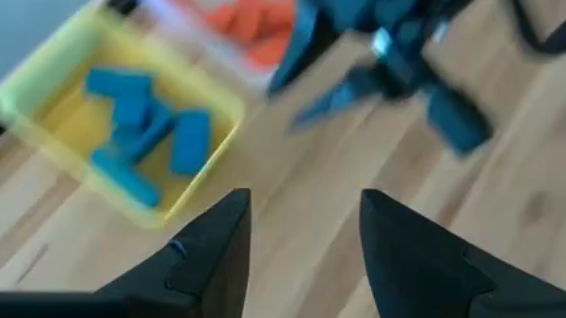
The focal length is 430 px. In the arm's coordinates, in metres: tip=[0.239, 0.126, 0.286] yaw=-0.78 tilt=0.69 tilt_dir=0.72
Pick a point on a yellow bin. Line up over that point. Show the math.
Yellow bin: at (70, 117)
Where the gripper would land: (265, 265)
Error right in the image ≈ -0.192 m
Error up in the image ≈ 0.138 m
Image right, in the arm's axes = (cos(yaw), sin(yaw)) = (cos(-0.78), sin(-0.78)) = (0.711, -0.703)
Image up, in the arm's axes = (-sin(yaw), cos(yaw)) = (0.703, 0.711)
Move = error right * image right + error up * image up = -0.192 * (0.711, -0.703) + 0.138 * (0.703, 0.711) = (-0.039, 0.233) m
Goal = tip + move = (0.239, 0.126) + (-0.039, 0.233) = (0.200, 0.359) m
Distance to move = sqrt((-0.039)^2 + 0.233^2) = 0.236 m
Lined up already (within 0.02 m)? 0.236 >= 0.02, so no
